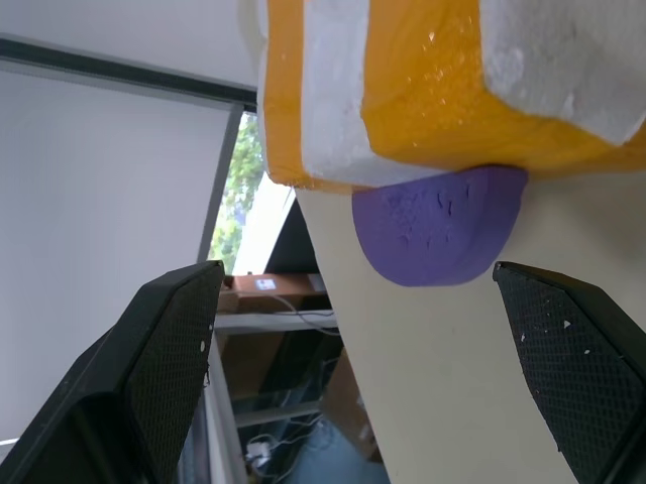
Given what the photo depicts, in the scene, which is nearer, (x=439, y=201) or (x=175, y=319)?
(x=175, y=319)

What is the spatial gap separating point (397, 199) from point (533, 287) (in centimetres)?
9.0

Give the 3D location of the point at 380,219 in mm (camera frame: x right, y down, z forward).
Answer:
(26, -11, 183)

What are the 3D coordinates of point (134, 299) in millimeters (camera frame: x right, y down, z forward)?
(-35, 10, 73)

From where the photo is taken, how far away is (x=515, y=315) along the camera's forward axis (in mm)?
92

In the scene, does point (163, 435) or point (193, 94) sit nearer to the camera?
point (163, 435)

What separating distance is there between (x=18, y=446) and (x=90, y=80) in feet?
2.71

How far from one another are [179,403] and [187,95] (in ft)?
2.63

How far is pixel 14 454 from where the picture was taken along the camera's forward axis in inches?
2.04

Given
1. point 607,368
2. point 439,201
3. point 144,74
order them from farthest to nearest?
point 144,74 → point 439,201 → point 607,368

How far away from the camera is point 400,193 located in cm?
16.5

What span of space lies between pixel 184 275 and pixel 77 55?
79.7cm

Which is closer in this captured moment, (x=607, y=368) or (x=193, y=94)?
(x=607, y=368)

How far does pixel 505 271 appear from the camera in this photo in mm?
95

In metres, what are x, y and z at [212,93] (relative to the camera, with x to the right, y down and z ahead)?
(-0.217, -0.297, 0.778)

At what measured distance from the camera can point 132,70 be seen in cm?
72.2

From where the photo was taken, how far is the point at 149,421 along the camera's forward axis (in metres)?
0.06

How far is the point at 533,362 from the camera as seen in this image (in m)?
0.08

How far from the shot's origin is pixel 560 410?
2.93 inches

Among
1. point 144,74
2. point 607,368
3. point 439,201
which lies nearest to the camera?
point 607,368

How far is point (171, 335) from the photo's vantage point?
0.07 m

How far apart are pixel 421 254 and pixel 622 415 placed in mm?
98
